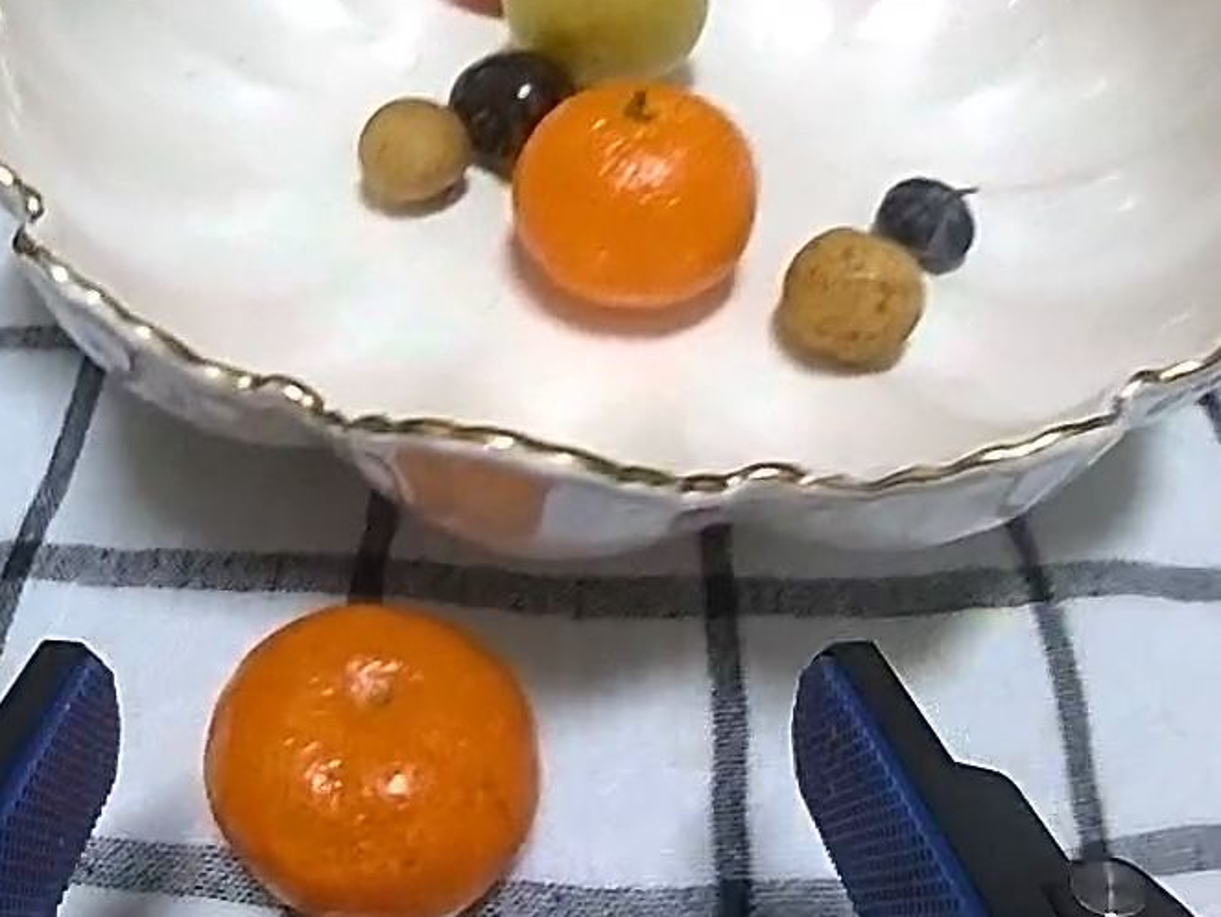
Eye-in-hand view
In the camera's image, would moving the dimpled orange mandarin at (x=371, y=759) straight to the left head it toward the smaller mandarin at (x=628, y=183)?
no
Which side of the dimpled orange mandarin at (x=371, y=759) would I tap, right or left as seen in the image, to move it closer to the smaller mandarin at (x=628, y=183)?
left
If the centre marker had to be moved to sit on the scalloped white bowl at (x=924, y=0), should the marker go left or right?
right
